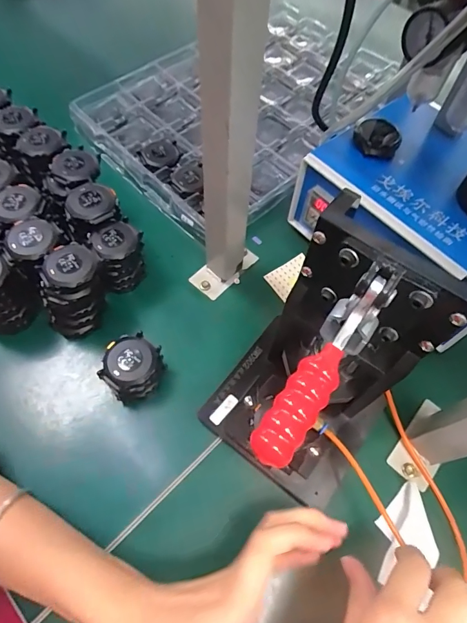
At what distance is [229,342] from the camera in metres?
0.42

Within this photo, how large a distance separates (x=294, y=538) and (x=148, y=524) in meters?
0.17

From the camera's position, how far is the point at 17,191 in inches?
15.51

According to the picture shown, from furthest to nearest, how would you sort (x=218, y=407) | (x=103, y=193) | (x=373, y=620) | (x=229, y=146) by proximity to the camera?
(x=103, y=193) → (x=218, y=407) → (x=229, y=146) → (x=373, y=620)

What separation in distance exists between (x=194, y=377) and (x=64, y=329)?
14.0 cm

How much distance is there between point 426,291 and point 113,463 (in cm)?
31.4

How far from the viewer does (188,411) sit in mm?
388

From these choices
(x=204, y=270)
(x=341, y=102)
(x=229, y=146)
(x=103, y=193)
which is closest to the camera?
(x=229, y=146)

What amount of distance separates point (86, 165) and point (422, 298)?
0.36m

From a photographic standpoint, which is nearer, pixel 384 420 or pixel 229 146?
pixel 229 146

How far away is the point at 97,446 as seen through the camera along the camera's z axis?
0.37 m

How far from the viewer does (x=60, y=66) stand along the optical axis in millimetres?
880

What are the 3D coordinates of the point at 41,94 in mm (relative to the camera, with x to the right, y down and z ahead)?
(-502, -568, 1025)

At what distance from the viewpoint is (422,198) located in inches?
14.75

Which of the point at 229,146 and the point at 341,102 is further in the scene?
the point at 341,102

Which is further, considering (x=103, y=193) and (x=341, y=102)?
(x=341, y=102)

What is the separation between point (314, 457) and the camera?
334mm

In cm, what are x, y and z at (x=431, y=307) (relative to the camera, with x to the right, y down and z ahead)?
(10.4, -0.2, 20.5)

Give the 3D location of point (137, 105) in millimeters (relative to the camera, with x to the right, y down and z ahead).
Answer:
(-133, -286, 544)

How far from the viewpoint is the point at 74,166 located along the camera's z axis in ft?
1.36

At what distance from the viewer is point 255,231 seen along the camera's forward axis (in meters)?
0.48

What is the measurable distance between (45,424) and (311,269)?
28.2 cm

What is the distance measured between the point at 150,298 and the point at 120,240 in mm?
76
